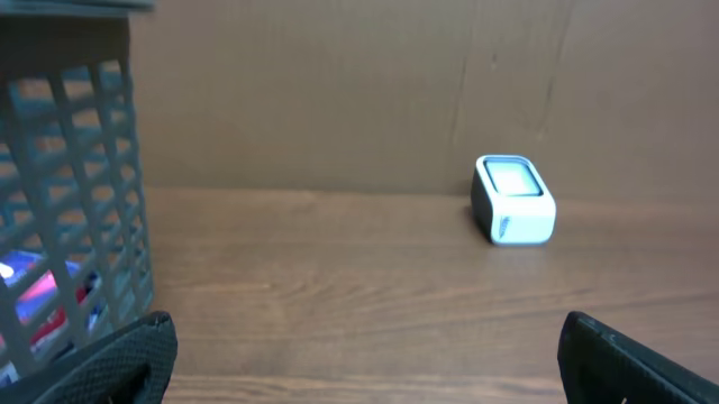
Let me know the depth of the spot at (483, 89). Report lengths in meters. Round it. About 0.59m.
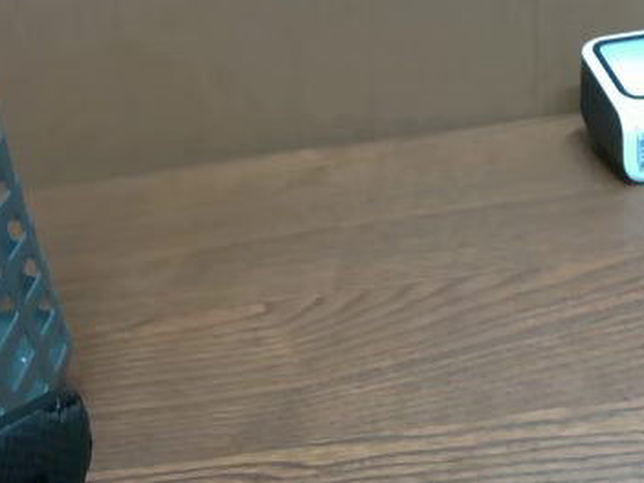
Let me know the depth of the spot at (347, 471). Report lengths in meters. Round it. About 0.29m.
